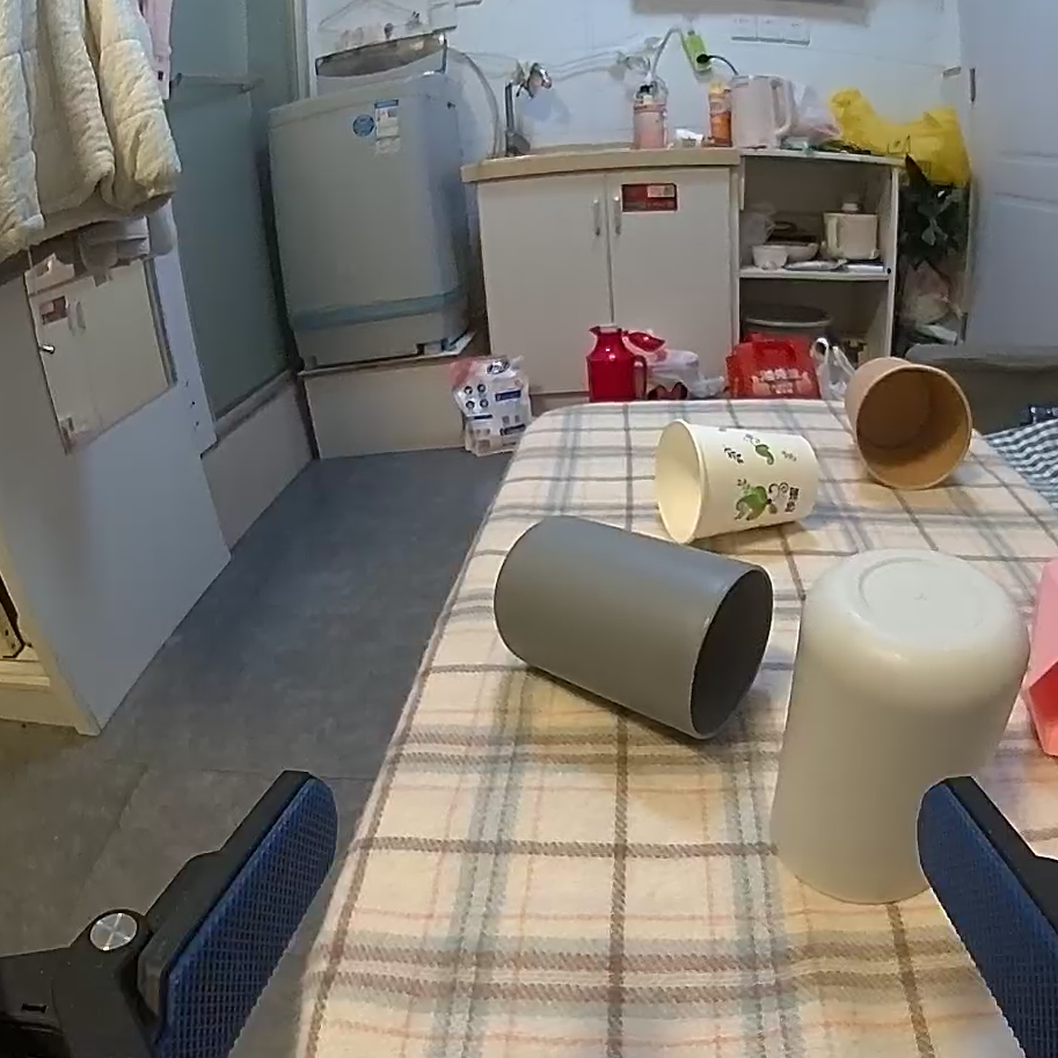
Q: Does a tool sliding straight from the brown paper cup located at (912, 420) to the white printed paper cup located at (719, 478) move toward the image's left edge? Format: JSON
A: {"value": "yes"}
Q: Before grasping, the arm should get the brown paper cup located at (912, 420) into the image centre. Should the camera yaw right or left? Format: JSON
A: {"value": "right"}
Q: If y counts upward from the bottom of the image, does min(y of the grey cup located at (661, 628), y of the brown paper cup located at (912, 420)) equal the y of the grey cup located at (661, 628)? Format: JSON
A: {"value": "yes"}
